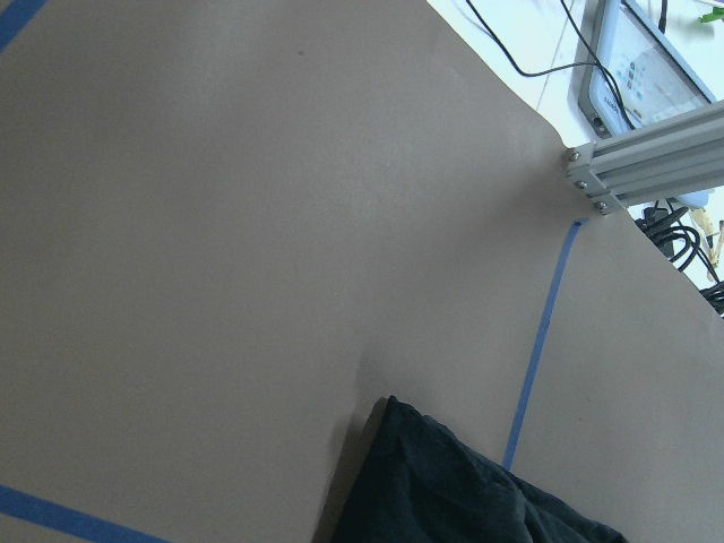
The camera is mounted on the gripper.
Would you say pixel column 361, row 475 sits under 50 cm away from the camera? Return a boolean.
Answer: True
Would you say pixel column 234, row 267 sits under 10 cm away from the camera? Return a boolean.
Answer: False
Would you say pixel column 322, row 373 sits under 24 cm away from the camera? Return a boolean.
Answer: False
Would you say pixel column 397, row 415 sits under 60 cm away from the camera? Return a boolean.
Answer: True
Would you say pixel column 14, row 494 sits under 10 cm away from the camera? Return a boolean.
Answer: False
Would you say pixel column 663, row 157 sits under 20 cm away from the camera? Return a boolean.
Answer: False
